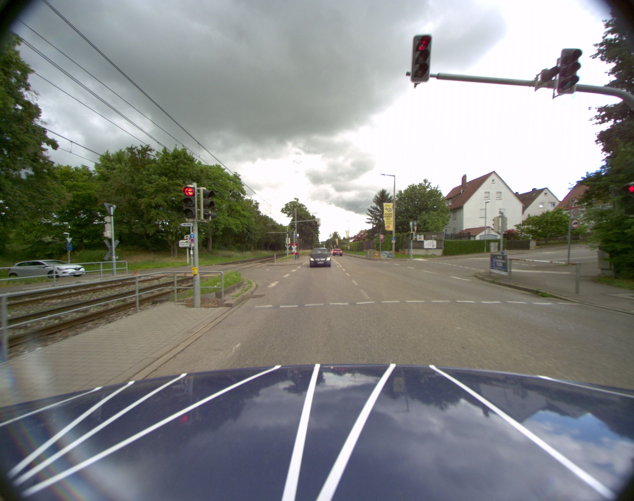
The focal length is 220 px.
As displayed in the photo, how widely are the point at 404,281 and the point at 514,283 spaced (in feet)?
14.1

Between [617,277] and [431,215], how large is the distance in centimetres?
2447

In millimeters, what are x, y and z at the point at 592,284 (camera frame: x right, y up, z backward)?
(10642, -1203, -8629)

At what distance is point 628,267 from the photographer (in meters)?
8.31

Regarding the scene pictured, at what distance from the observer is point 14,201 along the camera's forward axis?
36.9 ft

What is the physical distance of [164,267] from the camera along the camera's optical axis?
22.3 meters

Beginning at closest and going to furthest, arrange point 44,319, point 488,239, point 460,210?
point 44,319
point 488,239
point 460,210

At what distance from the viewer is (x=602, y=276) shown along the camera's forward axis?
935 centimetres

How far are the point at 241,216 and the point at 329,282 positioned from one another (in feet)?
131

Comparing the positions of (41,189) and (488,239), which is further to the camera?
(488,239)

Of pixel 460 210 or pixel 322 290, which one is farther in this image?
pixel 460 210

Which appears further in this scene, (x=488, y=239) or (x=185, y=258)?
(x=185, y=258)

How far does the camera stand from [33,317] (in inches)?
235

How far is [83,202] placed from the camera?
26.9m

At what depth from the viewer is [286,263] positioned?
25.6 meters

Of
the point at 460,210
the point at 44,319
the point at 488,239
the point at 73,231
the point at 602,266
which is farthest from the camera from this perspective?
the point at 460,210

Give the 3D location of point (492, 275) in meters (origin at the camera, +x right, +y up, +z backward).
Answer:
(9.07, -1.17, -11.59)

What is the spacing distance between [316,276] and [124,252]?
29470mm

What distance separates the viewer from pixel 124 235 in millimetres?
30682

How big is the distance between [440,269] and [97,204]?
3925 centimetres

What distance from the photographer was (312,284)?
34.7 ft

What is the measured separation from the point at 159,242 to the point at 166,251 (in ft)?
5.92

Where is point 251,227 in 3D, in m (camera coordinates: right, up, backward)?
(-15.02, 5.62, -49.86)
